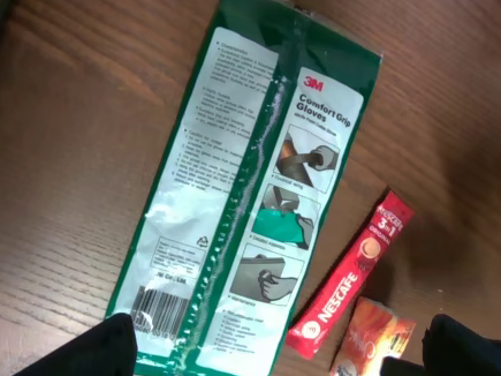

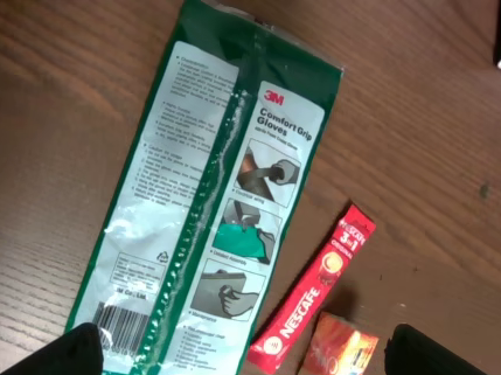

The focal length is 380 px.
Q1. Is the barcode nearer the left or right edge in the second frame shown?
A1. Left.

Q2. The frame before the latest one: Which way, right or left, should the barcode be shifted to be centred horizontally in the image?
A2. Right.

